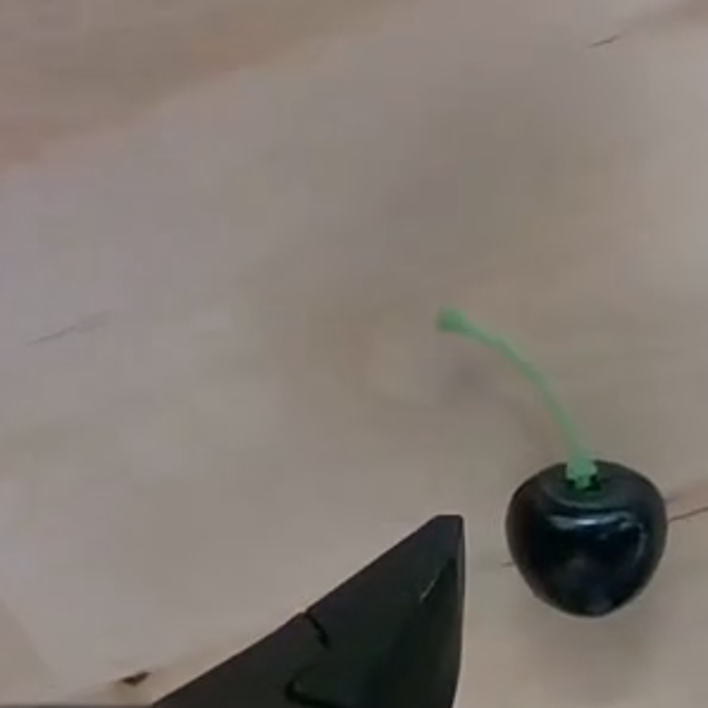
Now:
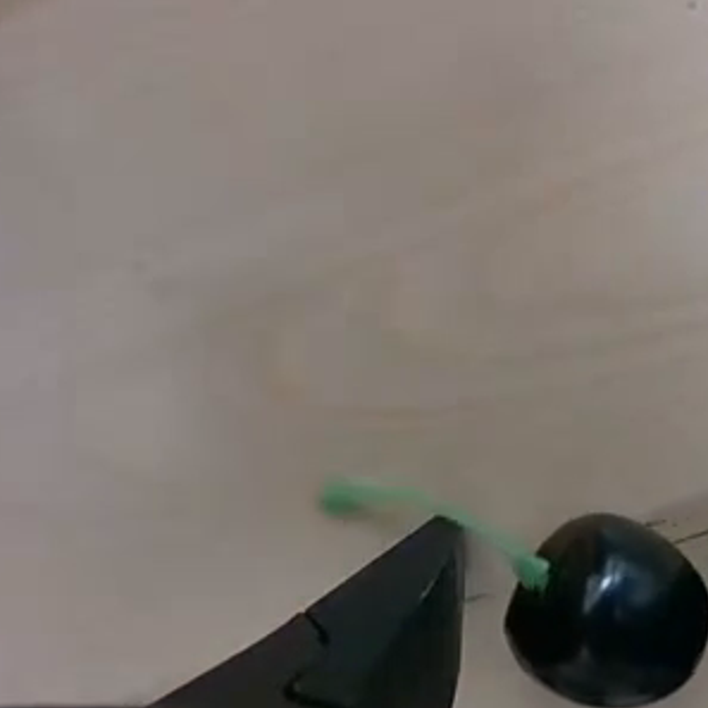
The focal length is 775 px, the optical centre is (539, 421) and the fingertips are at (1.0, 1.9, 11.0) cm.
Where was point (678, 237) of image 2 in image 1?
[690, 273]
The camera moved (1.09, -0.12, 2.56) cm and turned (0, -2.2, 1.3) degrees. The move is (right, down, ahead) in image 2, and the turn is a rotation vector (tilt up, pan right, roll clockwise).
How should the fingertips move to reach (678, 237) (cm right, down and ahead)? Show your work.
Same point in image 1: (690, 273)
Lens distortion: small
Corrected for the turn = (690, 273) rotated by (0, 2.2, -1.3) degrees = (718, 268)
Disparity in x = 718 - 678 = 40 px
Pixels from centre = 718 - 539 = 179 px
Depth = (focal length * move right - pixels from centre * move ahead) / disparity = (775 * 1.09 - 179 * 2.56) / 40 = (844.75 - 458.24) / 40 = 386.51 / 40 = 9.7 cm
Right of the camera = (x - centre x) * depth / focal length = (678 - 539) * 9.7 / 775 = 1.7 cm
Down from the camera = (y - centre y) * depth / focal length = (237 - 421) * 9.7 / 775 = -2.3 cm
From the fingertips = (right, down, depth) - fingertips = (1.7, -2.3, 9.7) - (1.0, 1.9, 11.0) = (0.7, -4.2, -1.3) cm
Between the fingers? no
